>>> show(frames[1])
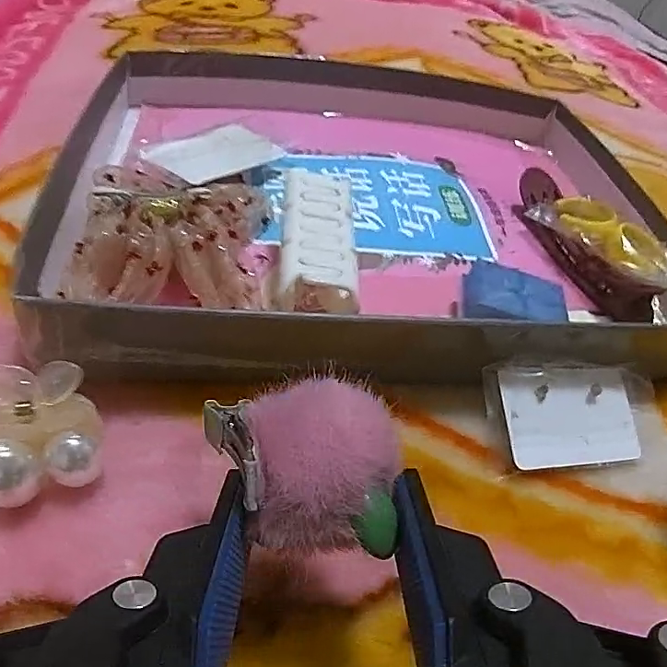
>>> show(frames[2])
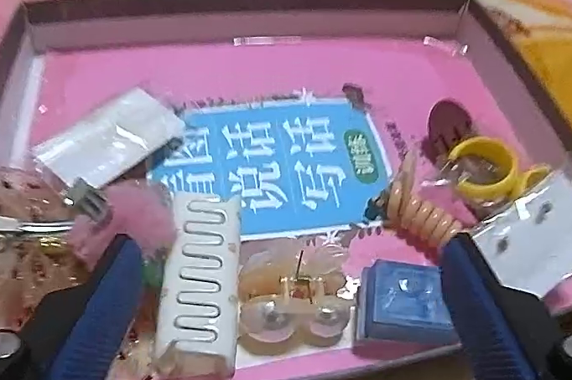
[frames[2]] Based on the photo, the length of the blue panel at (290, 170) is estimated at 0.119 m.
